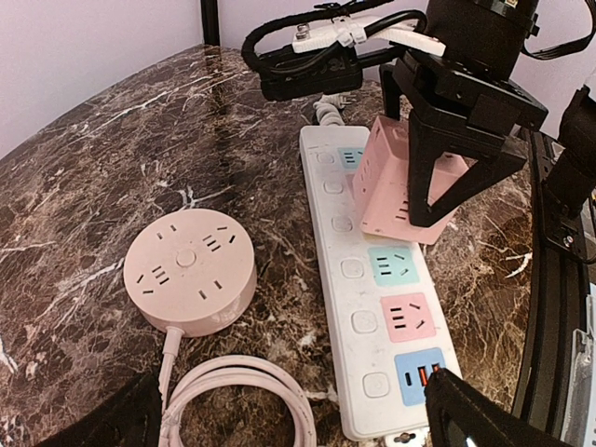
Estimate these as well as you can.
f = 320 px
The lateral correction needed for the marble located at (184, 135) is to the left.
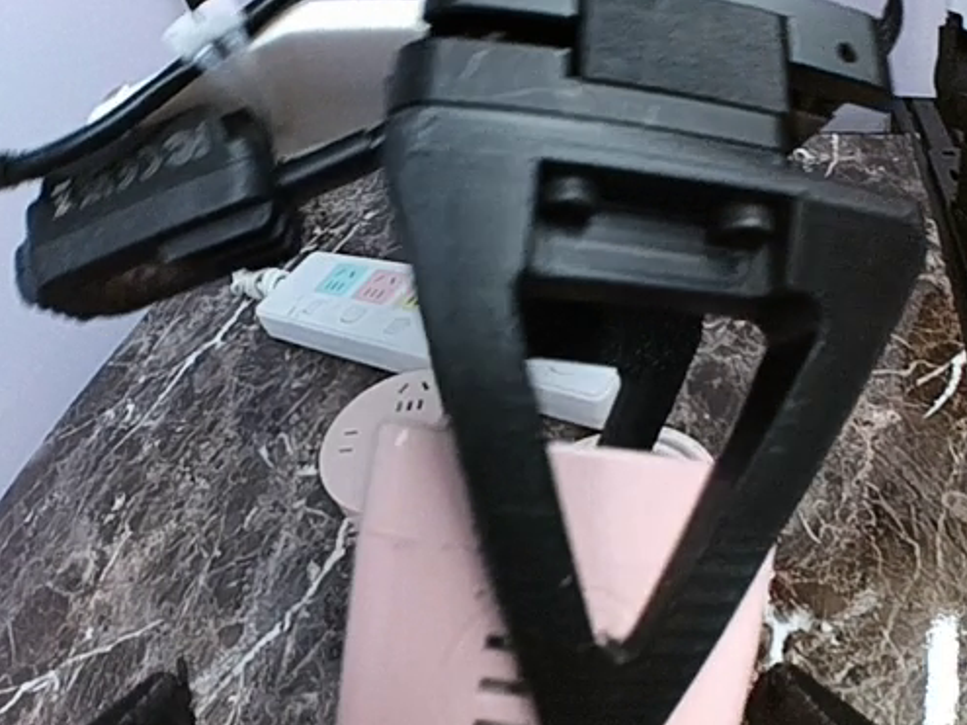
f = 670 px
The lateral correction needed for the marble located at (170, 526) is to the left.
